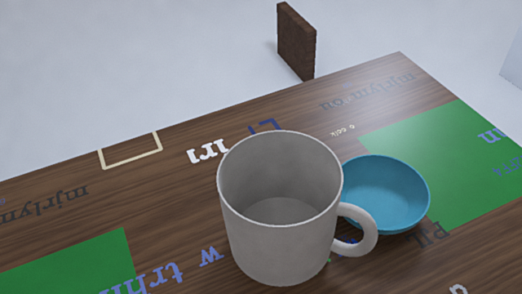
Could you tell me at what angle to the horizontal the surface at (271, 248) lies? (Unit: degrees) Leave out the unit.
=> 89
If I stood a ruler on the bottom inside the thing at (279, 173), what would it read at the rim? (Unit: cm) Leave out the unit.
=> 8.4
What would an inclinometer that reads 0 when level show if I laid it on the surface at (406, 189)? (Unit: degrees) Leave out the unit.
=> 34
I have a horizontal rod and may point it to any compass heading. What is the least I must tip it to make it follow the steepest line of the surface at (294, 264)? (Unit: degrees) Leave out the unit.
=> 88
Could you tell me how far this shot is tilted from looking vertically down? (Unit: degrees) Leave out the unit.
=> 44
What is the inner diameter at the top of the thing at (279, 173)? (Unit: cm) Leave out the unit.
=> 9.0
